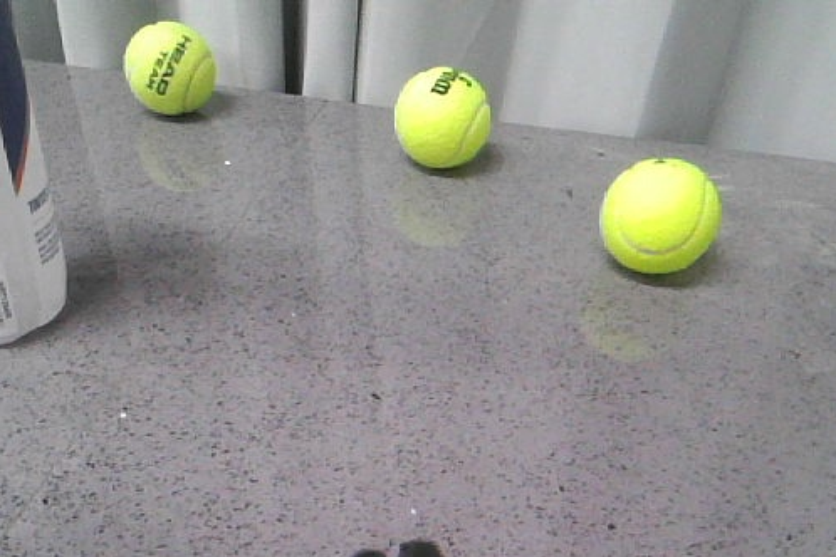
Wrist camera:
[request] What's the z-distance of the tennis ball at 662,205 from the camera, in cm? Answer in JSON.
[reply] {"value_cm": 46.6}
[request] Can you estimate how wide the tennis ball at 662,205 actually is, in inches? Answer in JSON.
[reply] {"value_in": 2.6}
